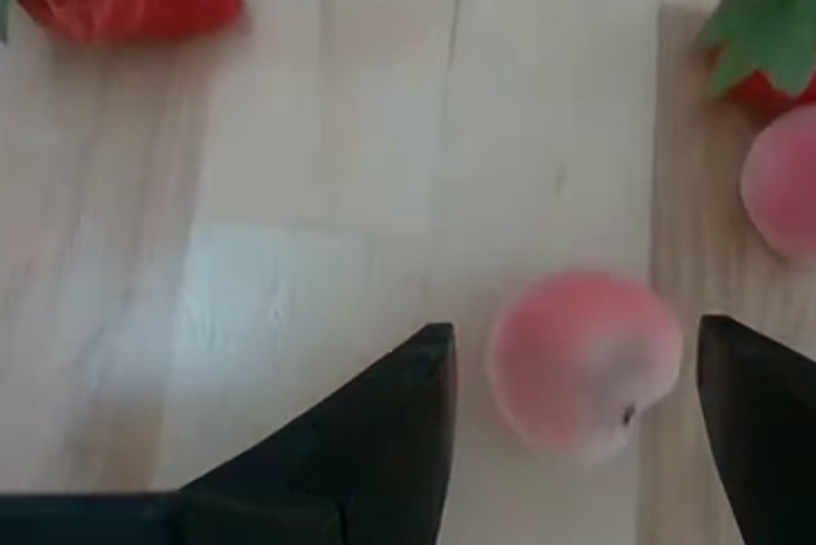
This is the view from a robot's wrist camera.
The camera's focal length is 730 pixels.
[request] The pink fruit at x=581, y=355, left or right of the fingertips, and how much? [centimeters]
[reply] Right by 0.2 centimetres.
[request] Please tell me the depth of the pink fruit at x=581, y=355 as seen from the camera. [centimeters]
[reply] 11.8 centimetres.
